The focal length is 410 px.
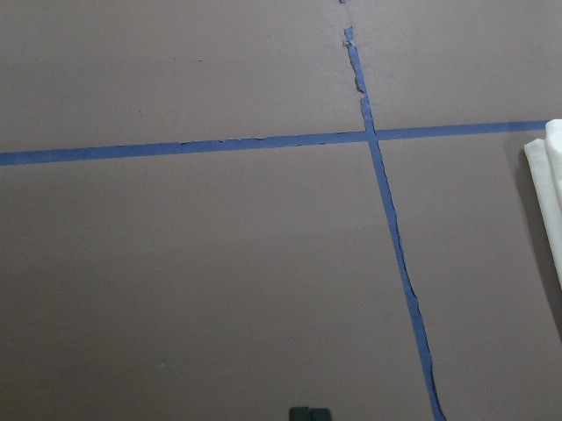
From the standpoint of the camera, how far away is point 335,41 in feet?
1.275

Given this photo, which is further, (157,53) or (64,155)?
(157,53)

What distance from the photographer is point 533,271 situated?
1.194 feet

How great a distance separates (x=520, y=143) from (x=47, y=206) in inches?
16.65

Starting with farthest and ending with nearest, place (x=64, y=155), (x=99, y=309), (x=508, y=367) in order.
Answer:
(x=508, y=367) > (x=64, y=155) > (x=99, y=309)

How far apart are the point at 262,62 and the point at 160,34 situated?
0.295 feet

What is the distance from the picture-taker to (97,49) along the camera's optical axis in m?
0.335

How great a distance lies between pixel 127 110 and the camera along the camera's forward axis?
32.6cm

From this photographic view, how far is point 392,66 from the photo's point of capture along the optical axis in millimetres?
394

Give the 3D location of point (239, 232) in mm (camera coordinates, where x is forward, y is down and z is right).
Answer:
(318, 16, -33)

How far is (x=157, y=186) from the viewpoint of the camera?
31.5cm

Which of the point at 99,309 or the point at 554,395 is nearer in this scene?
the point at 99,309

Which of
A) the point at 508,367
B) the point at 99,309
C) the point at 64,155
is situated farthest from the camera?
the point at 508,367

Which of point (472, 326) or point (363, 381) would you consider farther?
point (472, 326)

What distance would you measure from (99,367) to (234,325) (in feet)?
0.308

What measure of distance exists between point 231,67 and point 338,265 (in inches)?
7.63

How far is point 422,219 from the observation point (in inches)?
13.98

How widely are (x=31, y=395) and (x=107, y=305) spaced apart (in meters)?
0.070

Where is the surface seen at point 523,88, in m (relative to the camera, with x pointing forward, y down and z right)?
(0.423, -0.130, 0.252)

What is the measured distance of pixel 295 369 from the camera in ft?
0.980

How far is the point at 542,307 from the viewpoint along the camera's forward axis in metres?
0.356

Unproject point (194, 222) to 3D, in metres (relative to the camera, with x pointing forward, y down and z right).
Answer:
(0.313, 0.007, -0.067)

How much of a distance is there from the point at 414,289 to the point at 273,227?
12.6 cm
